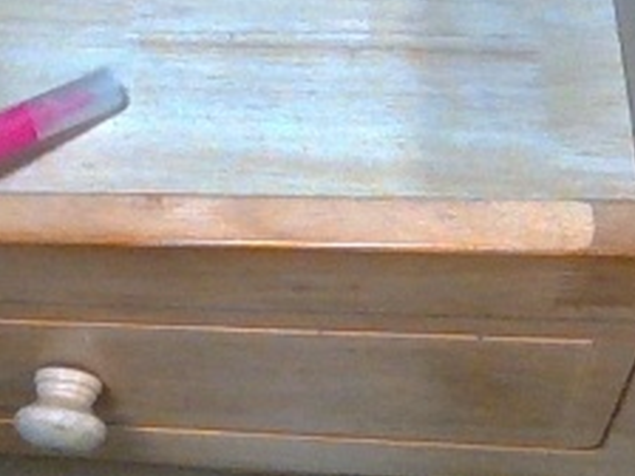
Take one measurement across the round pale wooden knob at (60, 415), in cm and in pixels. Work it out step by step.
Real span ≈ 2.2 cm
Endpoints: (60, 366), (60, 451)
Apparent span = 451 - 366 = 85 px
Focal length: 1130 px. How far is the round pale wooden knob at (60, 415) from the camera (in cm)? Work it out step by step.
Depth = focal length × real span / apparent span = 1130 × 2.2 / 85 = 29.2 cm
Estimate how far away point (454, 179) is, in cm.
35.9
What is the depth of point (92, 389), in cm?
29.9
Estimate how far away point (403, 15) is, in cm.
40.2
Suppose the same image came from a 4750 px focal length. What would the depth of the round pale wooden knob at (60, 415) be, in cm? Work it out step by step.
Depth = focal length × real span / apparent span = 4750 × 2.2 / 85 = 122.9 cm
